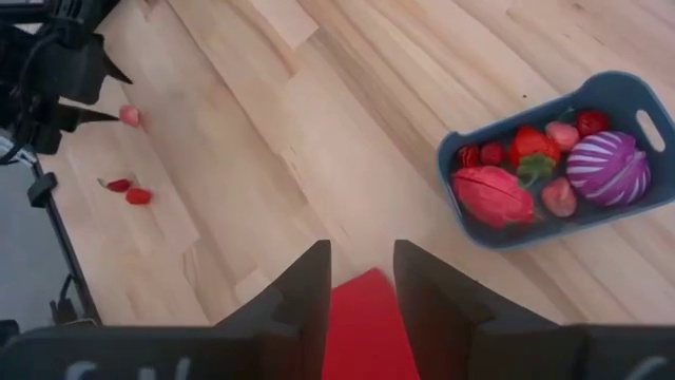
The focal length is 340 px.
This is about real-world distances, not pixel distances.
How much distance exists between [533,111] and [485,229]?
10.6cm

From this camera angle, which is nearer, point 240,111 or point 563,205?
point 563,205

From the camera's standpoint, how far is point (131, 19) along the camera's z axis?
528 millimetres

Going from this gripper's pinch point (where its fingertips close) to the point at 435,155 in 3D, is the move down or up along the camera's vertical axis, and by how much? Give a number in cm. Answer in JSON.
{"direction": "up", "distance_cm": 5.6}

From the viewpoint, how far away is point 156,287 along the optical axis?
1.431 ft

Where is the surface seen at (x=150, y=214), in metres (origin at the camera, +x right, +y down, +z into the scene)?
(-0.248, 0.029, 0.458)

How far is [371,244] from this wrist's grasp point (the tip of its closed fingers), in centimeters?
24.5

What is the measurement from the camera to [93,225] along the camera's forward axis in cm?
49.1

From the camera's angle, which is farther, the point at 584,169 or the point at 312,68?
the point at 312,68

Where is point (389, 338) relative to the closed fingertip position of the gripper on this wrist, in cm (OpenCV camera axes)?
(4.0, 11.6, 20.6)

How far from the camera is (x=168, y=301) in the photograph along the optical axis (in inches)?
16.80

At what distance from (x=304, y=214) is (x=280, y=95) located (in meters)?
0.15

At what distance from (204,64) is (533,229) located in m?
0.44

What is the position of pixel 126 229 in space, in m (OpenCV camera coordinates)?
(-0.287, 0.050, 0.468)

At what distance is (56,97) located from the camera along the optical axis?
0.38 m

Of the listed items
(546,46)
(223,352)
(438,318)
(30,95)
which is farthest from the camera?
(30,95)

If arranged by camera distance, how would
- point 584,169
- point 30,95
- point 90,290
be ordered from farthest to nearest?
point 90,290 > point 30,95 > point 584,169

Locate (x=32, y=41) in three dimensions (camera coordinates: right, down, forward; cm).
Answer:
(-30.3, -15.1, 34.0)

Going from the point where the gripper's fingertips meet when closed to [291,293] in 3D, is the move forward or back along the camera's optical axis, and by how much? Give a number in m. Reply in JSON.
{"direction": "back", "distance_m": 0.040}

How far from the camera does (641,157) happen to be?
0.802ft

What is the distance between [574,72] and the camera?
0.31 m

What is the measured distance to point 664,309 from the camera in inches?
10.42

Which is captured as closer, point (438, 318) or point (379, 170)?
point (438, 318)

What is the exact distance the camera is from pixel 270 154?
407mm

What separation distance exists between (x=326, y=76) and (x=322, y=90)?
17 mm

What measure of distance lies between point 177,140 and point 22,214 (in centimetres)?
32.5

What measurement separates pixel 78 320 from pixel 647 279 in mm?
613
